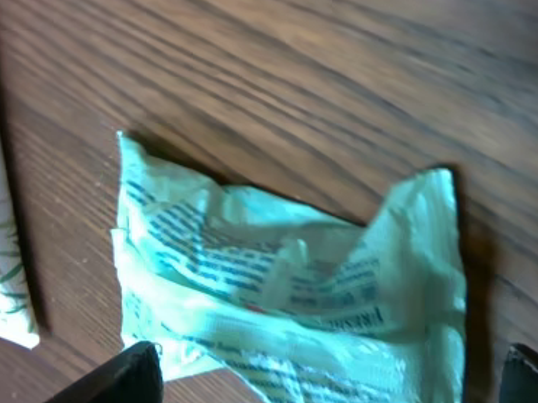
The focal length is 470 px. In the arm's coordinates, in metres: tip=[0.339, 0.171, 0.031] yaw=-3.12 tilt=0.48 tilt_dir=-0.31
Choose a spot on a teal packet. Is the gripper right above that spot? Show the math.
Teal packet: at (295, 297)
Where the gripper would land: (336, 357)
Offset right in the image ≈ -0.011 m
Offset up in the image ≈ 0.010 m
Image right, in the arm's axes = (cos(yaw), sin(yaw)) = (cos(-3.12), sin(-3.12)) = (-1.000, -0.022)
Image up, in the arm's axes = (-sin(yaw), cos(yaw)) = (0.022, -1.000)
Move = offset right × image right + offset up × image up = -0.011 × (-1.000, -0.022) + 0.010 × (0.022, -1.000) = (0.011, -0.010) m
Goal = tip + move = (0.339, 0.171) + (0.011, -0.010) = (0.350, 0.161) m
Distance to move = √(0.011² + (-0.010)²) = 0.015 m
Lined up (within 0.02 m)? 0.015 < 0.02, so yes
